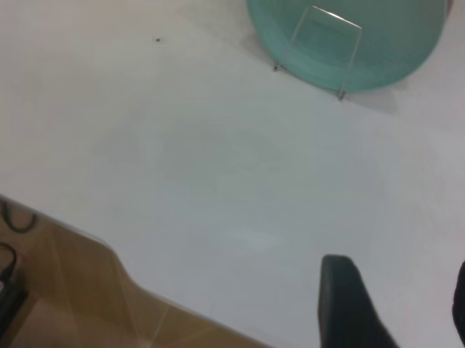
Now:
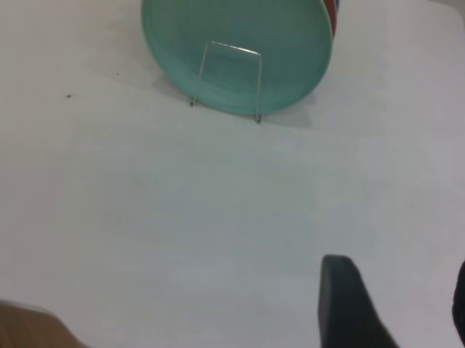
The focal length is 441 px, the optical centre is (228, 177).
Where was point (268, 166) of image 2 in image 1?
[342, 146]
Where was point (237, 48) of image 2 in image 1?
[339, 17]
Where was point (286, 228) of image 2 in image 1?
[348, 213]
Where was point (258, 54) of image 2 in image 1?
[359, 27]
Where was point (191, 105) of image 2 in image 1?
[275, 69]
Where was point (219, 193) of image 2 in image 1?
[286, 164]
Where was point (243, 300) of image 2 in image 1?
[291, 274]
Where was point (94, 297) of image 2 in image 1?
[150, 239]
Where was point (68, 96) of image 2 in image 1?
[157, 40]
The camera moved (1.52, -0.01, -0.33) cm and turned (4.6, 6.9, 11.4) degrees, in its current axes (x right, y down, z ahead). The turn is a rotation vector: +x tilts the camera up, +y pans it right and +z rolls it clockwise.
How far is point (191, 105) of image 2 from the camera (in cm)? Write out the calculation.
Match in image 1: (275, 69)
Lens distortion: small
Without the rotation = (275, 69) rotated by (-4.6, -6.9, -11.4) degrees = (203, 104)
Parallax in x = 203 - 191 = 12 px
Pixels from centre = 203 - 228 = -25 px
Depth = (focal length × move right - pixels from centre × move ahead) / parallax = (441 × 1.52 - (-25) × (-0.33)) / 12 = (670.32 - 8.25) / 12 = 662.07 / 12 = 55.2 cm
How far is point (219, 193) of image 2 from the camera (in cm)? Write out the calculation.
Match in image 1: (286, 164)
Lens distortion: small
Without the rotation = (286, 164) rotated by (-4.6, -6.9, -11.4) degrees = (233, 193)
Parallax in x = 233 - 219 = 14 px
Pixels from centre = 233 - 228 = 5 px
Depth = (focal length × move right - pixels from centre × move ahead) / parallax = (441 × 1.52 - 5 × (-0.33)) / 14 = (670.32 - (-1.65)) / 14 = 671.97 / 14 = 48.0 cm
